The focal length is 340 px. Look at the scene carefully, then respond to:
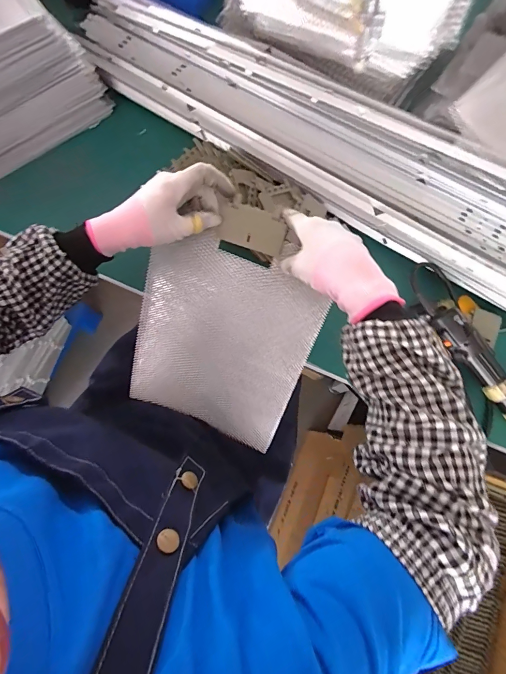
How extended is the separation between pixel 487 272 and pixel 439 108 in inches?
10.58

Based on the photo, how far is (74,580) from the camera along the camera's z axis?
18.5 centimetres

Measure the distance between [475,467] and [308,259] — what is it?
0.776 feet

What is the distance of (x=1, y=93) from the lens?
49.0cm

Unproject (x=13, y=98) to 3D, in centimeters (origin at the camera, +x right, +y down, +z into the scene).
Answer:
(-35.3, -35.1, 50.4)

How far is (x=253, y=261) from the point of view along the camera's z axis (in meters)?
0.44

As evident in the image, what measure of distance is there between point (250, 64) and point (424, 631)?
0.70 m

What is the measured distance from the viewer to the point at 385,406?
30.9cm

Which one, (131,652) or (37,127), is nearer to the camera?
(131,652)

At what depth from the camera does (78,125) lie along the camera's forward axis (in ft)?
1.94

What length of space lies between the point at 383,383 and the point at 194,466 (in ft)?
0.61

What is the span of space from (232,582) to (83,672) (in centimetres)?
9.2

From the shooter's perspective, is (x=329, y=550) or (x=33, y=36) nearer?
(x=329, y=550)

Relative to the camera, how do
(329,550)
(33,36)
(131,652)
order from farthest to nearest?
(33,36), (329,550), (131,652)

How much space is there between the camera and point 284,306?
0.46m

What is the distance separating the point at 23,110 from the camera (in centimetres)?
52.4

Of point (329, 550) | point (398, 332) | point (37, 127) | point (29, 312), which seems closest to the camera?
point (329, 550)

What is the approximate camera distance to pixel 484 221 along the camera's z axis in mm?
500

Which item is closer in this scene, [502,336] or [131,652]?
[131,652]

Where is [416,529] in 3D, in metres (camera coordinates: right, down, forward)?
(0.122, 0.144, 0.256)

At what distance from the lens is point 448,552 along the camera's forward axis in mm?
239

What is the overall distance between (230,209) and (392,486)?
1.148 feet

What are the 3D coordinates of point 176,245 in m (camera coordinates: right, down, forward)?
(-0.103, -0.124, 0.465)
